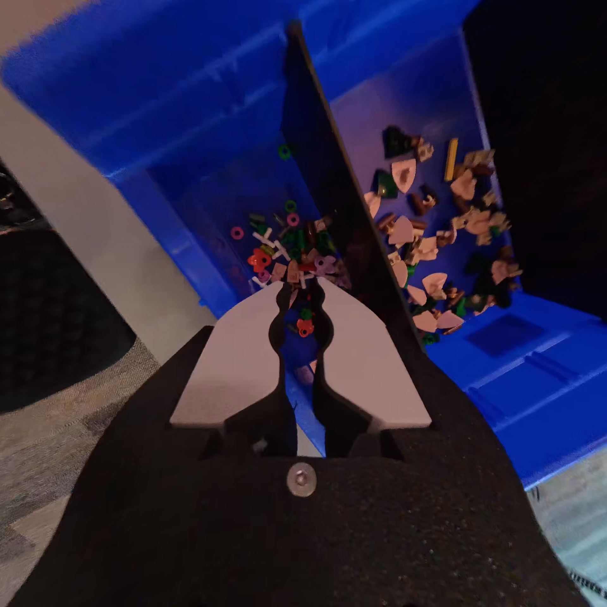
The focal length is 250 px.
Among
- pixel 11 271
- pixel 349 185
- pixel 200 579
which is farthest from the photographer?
pixel 11 271

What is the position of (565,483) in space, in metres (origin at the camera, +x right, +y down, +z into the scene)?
(1.468, 1.007, 1.428)

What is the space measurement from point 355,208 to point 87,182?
0.16 meters

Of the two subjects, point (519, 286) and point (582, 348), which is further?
point (519, 286)

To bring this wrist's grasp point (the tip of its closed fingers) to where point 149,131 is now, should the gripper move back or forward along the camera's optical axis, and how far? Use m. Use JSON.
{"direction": "back", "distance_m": 0.058}

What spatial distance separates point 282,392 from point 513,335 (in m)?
0.18

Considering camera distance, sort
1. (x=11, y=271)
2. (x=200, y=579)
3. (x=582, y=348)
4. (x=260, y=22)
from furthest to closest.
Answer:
(x=11, y=271) > (x=582, y=348) > (x=260, y=22) > (x=200, y=579)

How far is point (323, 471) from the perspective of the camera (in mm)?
51

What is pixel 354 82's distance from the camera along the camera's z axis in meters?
0.14

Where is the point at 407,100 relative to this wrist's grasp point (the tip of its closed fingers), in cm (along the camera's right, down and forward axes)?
(6.3, -11.0, 0.7)

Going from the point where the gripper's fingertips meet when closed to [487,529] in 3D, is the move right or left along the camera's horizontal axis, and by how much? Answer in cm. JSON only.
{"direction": "right", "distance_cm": 3.3}

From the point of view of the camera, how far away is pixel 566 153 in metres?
0.13

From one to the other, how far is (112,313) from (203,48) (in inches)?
8.31

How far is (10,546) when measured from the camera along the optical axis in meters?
0.99

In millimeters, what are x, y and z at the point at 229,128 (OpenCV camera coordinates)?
(-32, -75, 109)

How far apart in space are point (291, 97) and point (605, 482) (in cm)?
250.9

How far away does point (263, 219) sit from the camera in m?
0.15

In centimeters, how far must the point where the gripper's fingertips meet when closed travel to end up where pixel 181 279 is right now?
8.4

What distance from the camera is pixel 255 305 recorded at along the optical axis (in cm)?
10.4

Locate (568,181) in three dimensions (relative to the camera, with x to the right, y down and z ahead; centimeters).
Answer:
(13.9, -6.4, 13.3)

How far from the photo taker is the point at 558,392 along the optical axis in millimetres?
141

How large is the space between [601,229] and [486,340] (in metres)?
0.09

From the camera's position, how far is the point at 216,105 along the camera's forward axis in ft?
0.29

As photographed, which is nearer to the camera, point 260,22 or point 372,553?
point 372,553

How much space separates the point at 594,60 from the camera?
0.10 m

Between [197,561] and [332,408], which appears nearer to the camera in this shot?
[197,561]

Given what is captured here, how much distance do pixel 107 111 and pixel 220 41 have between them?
3.6 centimetres
